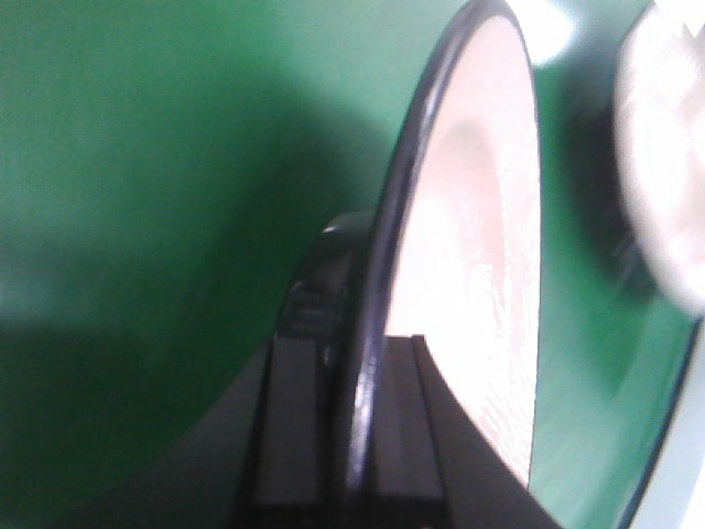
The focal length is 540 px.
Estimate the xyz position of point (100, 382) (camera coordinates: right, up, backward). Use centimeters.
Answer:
(-7.6, -4.5, -17.2)

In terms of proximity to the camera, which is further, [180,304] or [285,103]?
[285,103]

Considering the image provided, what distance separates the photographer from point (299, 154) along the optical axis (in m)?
0.245

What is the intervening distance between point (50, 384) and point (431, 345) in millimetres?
129

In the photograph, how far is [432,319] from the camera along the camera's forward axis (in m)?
0.207

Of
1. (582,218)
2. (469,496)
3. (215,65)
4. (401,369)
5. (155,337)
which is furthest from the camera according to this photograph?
(582,218)

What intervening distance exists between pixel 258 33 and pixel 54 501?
0.185 metres

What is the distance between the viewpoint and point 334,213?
0.829ft

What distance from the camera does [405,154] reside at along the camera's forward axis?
101 mm

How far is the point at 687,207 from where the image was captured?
1.422 ft

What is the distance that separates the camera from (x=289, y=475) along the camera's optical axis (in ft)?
0.242

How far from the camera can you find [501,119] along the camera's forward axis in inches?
7.78

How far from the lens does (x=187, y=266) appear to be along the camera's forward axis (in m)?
0.207

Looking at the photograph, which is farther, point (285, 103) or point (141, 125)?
point (285, 103)

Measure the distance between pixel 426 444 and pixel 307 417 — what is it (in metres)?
0.018

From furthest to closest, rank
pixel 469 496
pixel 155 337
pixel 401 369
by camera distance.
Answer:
pixel 155 337
pixel 401 369
pixel 469 496

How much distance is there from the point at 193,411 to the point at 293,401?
0.385 ft

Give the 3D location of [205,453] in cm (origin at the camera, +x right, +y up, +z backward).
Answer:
(-1.8, -2.8, -7.2)

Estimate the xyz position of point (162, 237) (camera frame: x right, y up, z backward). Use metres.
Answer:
(-0.066, 0.001, -0.203)

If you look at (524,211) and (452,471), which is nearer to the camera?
(452,471)

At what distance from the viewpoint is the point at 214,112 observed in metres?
0.218

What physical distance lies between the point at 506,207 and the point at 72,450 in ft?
0.580

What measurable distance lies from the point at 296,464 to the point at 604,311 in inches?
14.93
